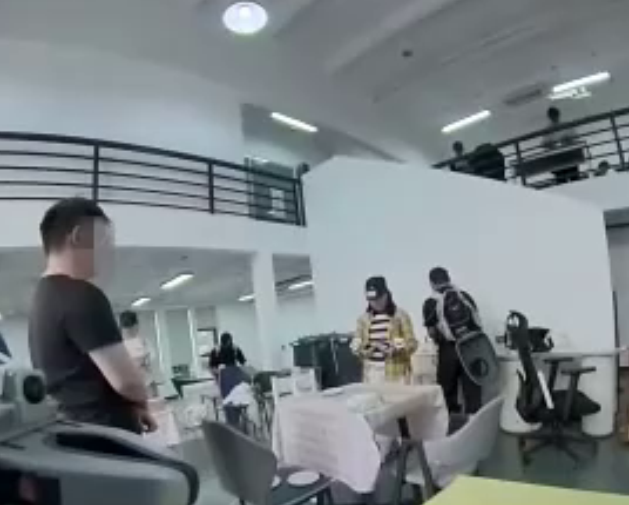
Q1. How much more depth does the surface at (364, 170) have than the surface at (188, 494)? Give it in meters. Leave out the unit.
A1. 4.9

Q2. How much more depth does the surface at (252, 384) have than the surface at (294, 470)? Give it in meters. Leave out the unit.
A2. 2.6

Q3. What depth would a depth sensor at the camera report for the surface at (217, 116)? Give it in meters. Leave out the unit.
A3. 5.5

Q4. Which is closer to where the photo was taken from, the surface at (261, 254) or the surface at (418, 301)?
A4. surface at (418, 301)

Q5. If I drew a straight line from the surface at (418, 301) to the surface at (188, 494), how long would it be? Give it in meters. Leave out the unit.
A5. 4.3

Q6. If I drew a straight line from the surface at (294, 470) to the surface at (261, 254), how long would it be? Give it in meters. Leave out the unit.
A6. 3.9

